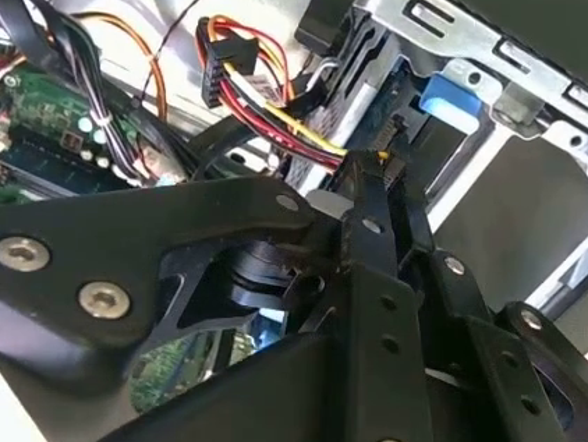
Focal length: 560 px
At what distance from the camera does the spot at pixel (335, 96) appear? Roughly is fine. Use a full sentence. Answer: The z-distance from the camera to the spot at pixel (335, 96) is 8 inches.
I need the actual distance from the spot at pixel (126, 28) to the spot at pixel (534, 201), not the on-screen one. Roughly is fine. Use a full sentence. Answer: Going straight from the spot at pixel (126, 28) to the spot at pixel (534, 201) covers 8 inches.
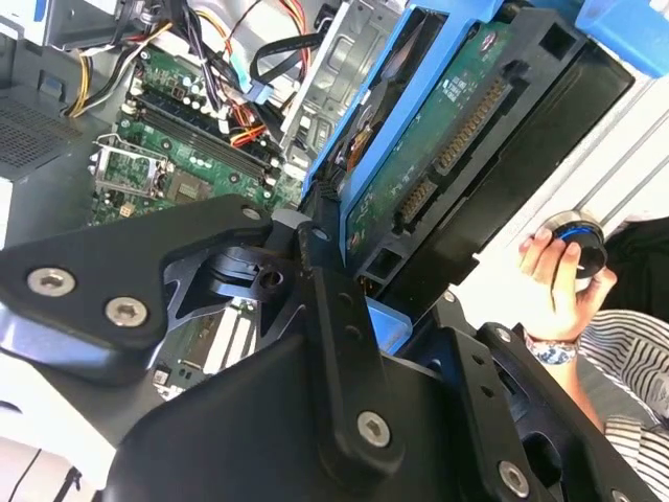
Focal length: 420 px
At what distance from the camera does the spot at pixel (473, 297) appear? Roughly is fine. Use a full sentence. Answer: The z-distance from the camera to the spot at pixel (473, 297) is 21 inches.
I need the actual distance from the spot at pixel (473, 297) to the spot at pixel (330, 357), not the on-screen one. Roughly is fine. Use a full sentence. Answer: Going straight from the spot at pixel (473, 297) to the spot at pixel (330, 357) covers 20 inches.
